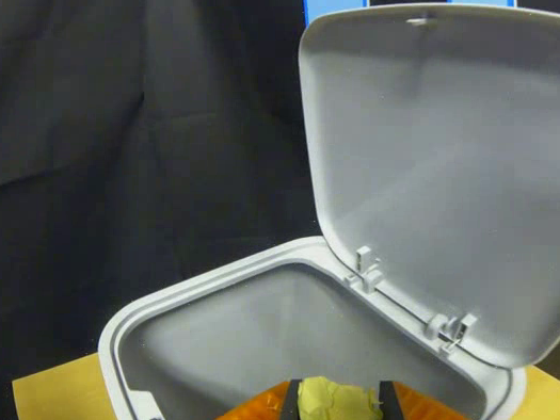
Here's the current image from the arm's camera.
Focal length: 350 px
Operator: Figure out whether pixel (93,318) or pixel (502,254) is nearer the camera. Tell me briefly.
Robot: Looks like pixel (502,254).
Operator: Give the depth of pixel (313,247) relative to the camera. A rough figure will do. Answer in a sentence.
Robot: I'd say 31 cm.
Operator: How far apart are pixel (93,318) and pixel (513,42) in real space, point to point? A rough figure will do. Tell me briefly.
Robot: Approximately 133 cm.
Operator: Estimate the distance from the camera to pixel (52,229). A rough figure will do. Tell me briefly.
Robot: 92 cm from the camera.
